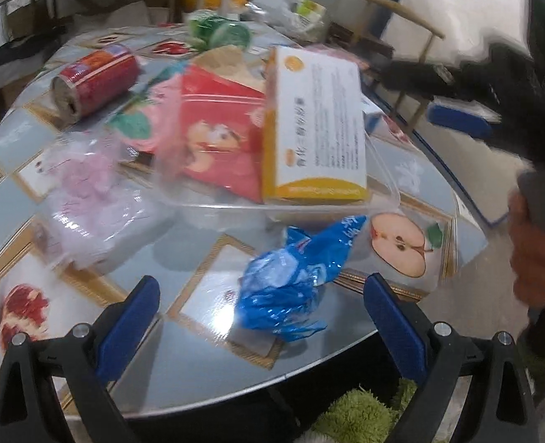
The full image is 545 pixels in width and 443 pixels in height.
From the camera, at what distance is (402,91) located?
104 millimetres

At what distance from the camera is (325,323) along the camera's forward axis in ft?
0.496

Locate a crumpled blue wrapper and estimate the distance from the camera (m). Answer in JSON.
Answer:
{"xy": [286, 280], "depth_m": 0.111}

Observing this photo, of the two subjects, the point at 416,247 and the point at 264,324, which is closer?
the point at 264,324

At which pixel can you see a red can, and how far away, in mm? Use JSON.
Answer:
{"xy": [97, 82], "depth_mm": 180}

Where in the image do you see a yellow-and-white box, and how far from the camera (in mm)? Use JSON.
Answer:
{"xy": [317, 126], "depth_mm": 168}

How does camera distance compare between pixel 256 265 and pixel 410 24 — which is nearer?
pixel 256 265

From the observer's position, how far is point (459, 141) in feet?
3.819

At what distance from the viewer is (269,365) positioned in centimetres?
13.0

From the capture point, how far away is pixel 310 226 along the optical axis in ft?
0.619

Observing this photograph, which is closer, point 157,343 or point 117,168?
point 157,343

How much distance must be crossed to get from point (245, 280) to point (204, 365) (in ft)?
0.192

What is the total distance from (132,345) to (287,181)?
0.426 feet

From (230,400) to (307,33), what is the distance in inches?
71.28

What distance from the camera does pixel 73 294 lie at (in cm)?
11.8

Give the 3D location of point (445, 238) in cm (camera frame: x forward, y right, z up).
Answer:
(22.2, 18.1, -2.0)

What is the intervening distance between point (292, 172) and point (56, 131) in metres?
0.251

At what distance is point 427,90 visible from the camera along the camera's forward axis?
94mm

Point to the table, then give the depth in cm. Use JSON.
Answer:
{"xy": [195, 251], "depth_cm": 16.0}

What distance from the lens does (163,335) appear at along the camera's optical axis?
0.125 metres

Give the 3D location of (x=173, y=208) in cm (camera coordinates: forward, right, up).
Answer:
(17.4, -7.1, 0.9)
